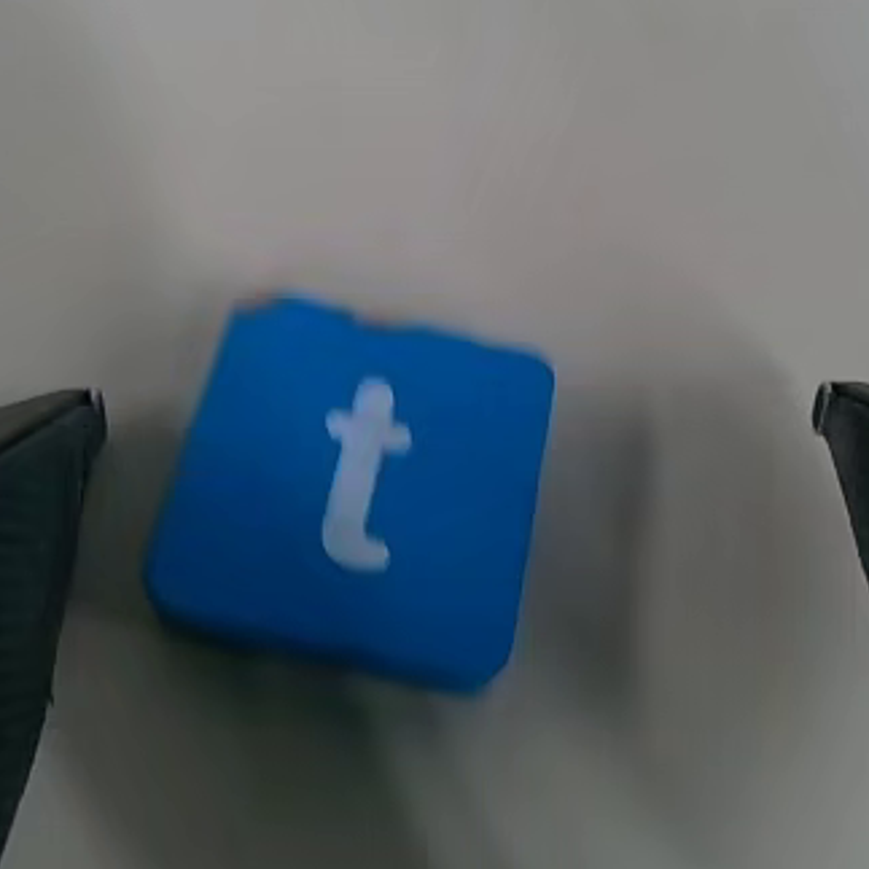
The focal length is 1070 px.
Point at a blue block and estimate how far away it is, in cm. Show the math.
Position in the image: (348, 517)
Edges: (185, 451), (531, 530)
Size in pixels = sqrt((531 - 185)^2 + (530 - 451)^2) = 355 px
True size: about 3.3 cm
Depth = focal length * true size / size in pixels = 1070 * 3.3 / 355 = 9.9 cm
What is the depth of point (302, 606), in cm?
9.2
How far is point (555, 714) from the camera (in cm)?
10.1
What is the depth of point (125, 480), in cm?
10.8
